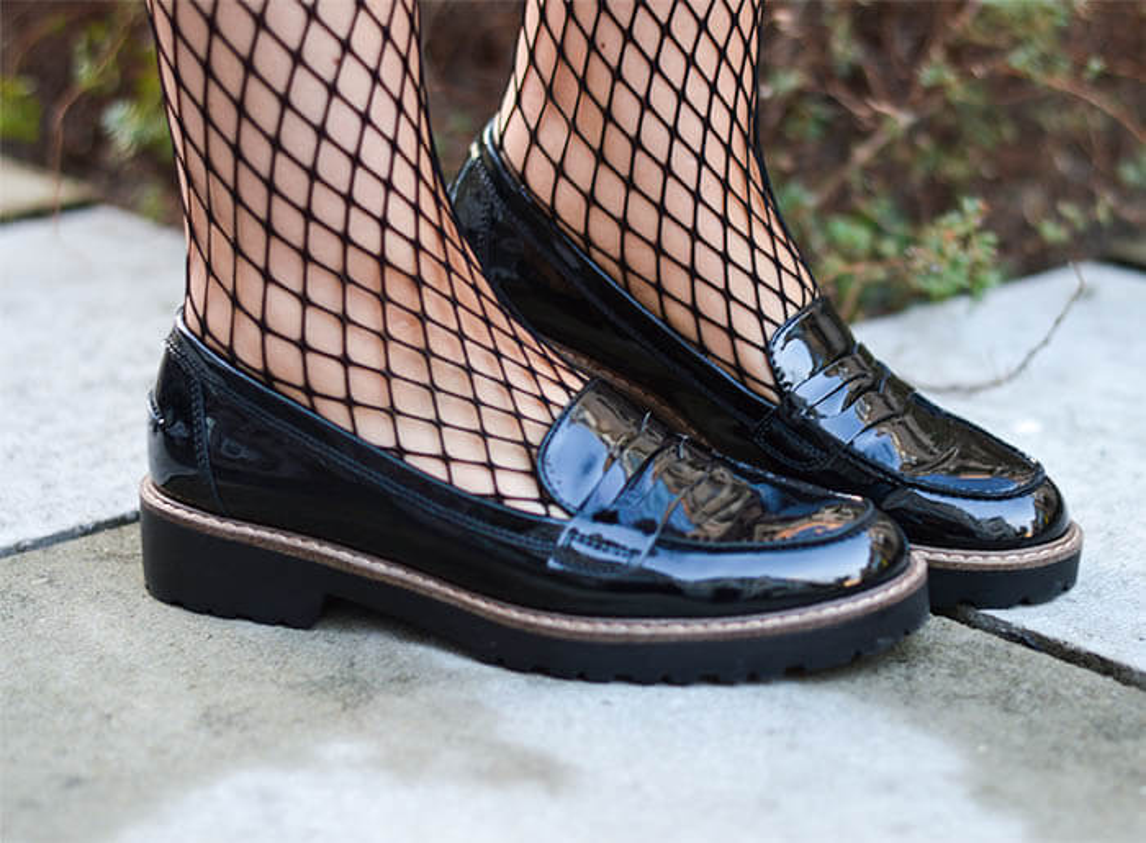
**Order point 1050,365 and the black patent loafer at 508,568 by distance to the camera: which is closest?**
The black patent loafer at 508,568.

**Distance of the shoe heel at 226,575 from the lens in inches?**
About 30.6 in.

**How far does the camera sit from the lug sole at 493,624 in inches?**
About 29.4 in.

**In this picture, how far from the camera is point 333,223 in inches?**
About 29.0 in.

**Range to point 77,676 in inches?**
About 29.4 in.

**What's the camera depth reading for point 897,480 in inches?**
About 30.8 in.

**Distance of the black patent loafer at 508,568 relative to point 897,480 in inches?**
About 5.6 in.

